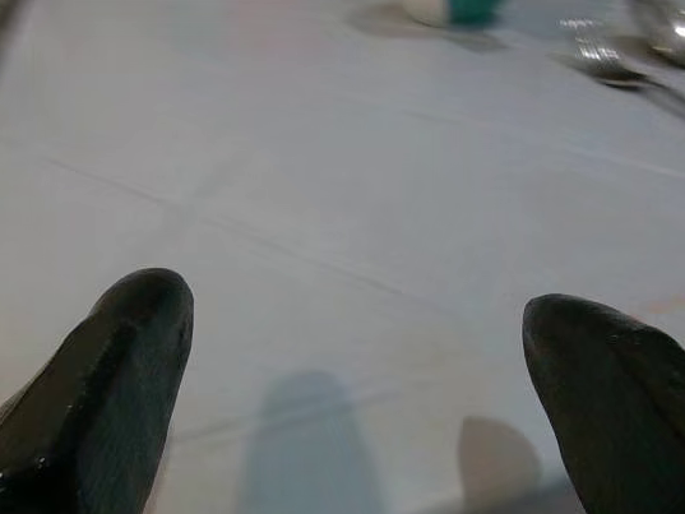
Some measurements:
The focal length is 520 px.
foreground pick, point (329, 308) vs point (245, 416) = point (245, 416)
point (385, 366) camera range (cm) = 13.7
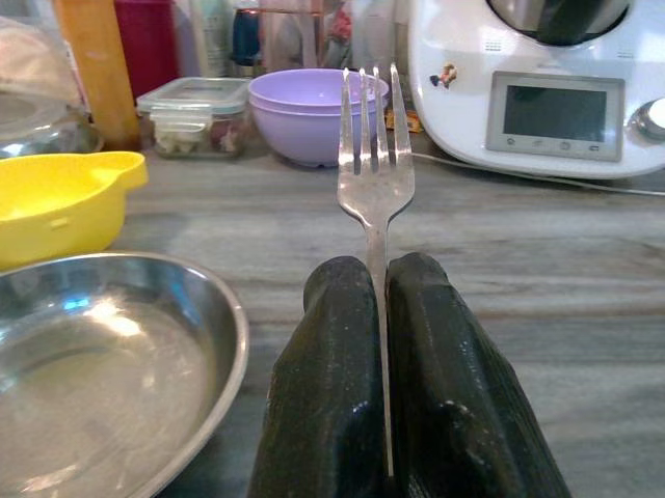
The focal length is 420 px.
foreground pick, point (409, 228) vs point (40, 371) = point (40, 371)
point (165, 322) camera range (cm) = 21.2
